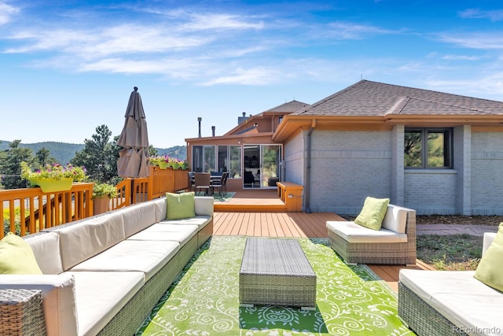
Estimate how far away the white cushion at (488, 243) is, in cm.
228.0
